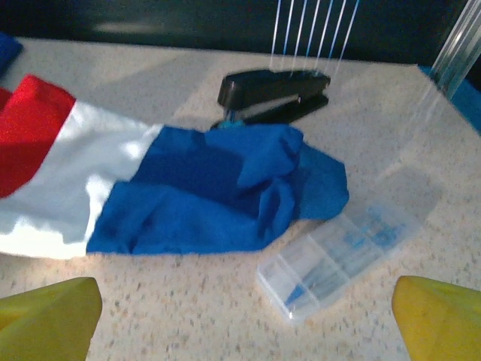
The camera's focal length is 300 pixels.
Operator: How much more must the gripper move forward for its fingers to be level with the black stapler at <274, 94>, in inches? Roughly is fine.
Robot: 9 in
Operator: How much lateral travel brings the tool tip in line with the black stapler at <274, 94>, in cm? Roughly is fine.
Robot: right: 3 cm
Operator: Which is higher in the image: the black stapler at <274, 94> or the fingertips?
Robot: the black stapler at <274, 94>
